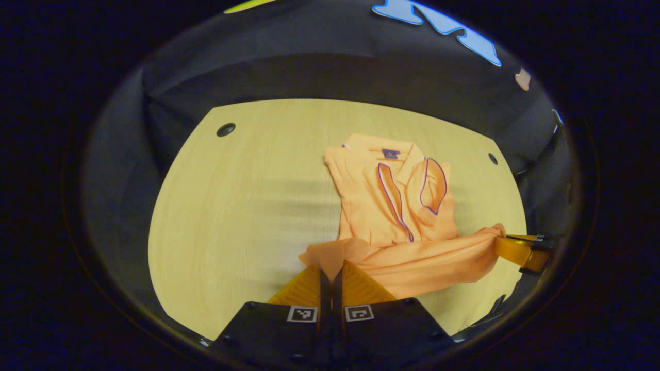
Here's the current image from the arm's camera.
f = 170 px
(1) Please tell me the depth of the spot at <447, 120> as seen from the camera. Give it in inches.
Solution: It's about 16.9 in away.
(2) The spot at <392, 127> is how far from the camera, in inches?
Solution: I'd say 17.5 in.
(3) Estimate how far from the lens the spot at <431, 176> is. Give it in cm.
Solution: About 33.6 cm from the camera.
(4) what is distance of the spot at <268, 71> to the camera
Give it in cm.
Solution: Roughly 32.7 cm from the viewpoint.
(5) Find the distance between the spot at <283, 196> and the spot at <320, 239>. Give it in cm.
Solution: ~12.7 cm
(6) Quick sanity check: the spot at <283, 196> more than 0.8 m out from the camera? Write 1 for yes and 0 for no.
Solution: 0
